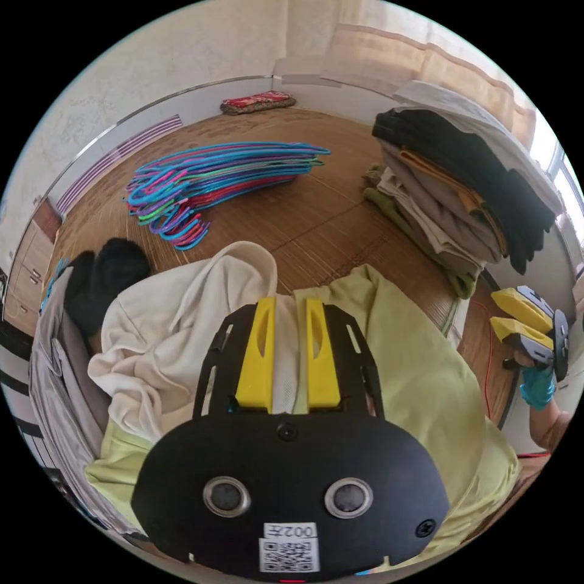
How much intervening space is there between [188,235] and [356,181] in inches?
17.29

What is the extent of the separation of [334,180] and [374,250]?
24.7 cm

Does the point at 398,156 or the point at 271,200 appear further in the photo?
the point at 271,200

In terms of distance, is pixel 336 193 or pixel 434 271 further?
pixel 336 193

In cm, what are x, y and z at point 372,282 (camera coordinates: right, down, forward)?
(11.3, -2.1, 23.5)

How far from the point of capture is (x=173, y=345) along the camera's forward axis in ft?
0.54

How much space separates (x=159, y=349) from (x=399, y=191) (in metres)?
0.49

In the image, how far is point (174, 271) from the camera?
0.757 ft

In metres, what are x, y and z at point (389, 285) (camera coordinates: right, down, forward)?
(0.138, -0.018, 0.230)

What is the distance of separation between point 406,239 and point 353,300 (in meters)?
0.23

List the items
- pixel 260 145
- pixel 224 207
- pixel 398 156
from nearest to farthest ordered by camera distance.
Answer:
pixel 398 156 → pixel 260 145 → pixel 224 207

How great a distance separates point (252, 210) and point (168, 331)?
0.891 feet

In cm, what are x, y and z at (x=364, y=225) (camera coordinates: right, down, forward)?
(14.0, -14.5, 31.7)

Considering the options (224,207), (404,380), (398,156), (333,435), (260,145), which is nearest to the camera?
(333,435)

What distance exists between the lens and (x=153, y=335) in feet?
0.62

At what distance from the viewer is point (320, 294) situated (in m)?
0.21

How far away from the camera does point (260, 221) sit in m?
0.31

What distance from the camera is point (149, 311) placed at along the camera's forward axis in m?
0.20

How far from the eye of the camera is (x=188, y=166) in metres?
0.20

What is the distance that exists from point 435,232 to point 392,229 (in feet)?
0.31

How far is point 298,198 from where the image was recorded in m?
0.34

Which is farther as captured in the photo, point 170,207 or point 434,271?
point 434,271

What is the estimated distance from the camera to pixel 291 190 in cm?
35.9
